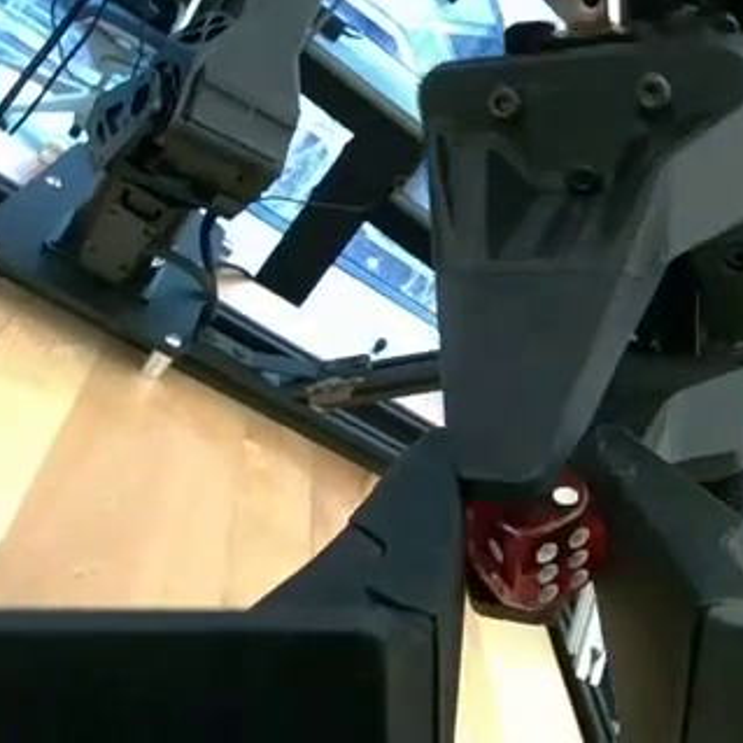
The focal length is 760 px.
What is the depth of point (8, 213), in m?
0.412
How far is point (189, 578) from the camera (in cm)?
33.3
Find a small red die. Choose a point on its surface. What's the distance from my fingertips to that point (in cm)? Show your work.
Where the fingertips would meet: pixel (505, 464), depth ≈ 11.0 cm
Small red die: pixel (527, 553), depth ≈ 8.5 cm
Forward = object depth − fingertip depth = 8.5 − 11.0 = -2.5 cm
Right of the fingertips ≈ 0.0 cm
Down from the fingertips ≈ 0.6 cm
Distance = √(forward² + right² + down²) = √((-2.5)² + 0.0² + 0.6²) = 2.6 cm
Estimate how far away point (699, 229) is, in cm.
12.0
